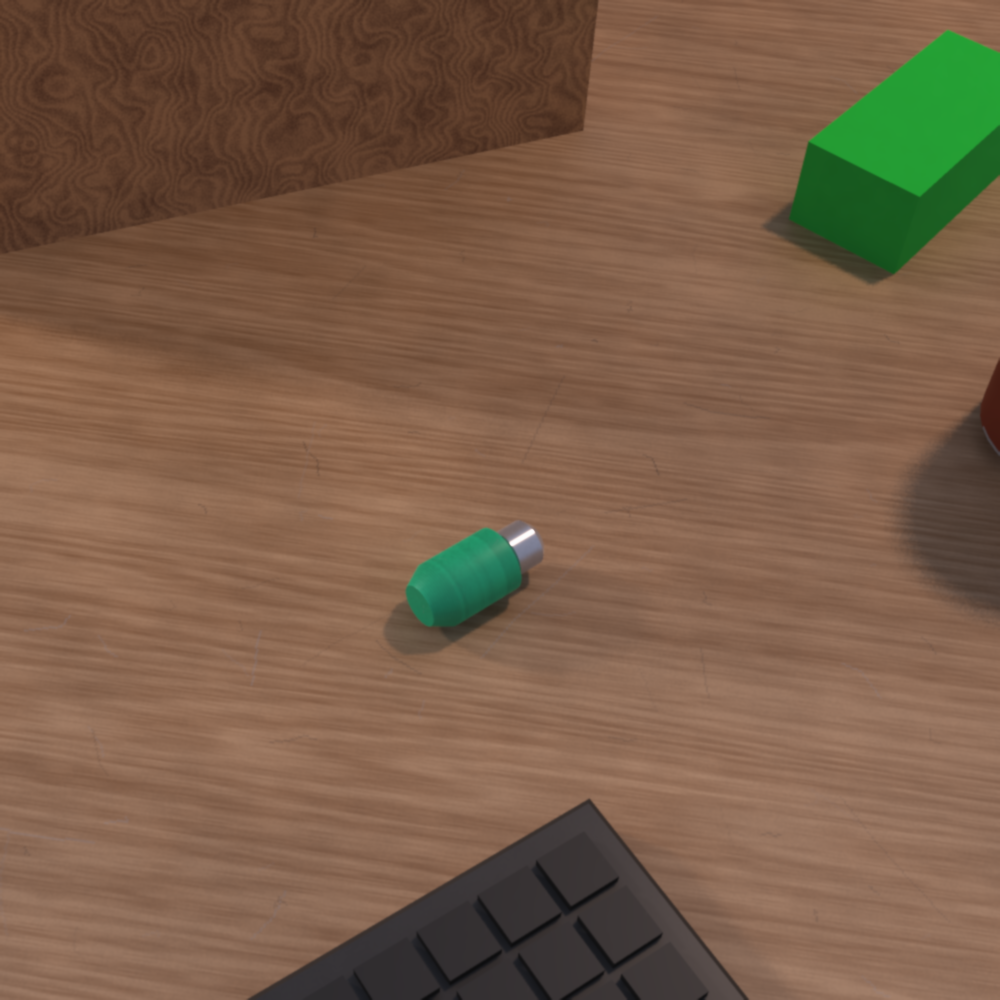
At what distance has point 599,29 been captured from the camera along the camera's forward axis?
2.341ft

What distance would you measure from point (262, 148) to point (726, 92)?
0.715ft

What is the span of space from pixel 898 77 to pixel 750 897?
0.36 metres

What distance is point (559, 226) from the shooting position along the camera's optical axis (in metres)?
0.62

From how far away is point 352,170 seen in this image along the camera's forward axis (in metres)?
0.62

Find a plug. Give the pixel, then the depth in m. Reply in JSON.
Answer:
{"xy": [473, 574], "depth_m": 0.469}

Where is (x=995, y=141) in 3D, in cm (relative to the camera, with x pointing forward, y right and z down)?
(62.2, 20.2, -14.6)

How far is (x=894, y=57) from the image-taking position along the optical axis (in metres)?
0.71

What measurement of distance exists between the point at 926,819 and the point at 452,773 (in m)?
0.14

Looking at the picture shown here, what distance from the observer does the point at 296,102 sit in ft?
1.94

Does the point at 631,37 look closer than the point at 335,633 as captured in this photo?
No

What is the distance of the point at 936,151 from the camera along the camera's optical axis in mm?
599

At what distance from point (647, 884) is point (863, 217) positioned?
30.6cm

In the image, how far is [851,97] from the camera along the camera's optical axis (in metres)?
0.69

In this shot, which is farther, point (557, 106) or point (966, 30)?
point (966, 30)

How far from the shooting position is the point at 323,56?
580 mm

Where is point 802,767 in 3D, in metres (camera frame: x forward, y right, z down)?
(0.454, 0.090, 0.080)
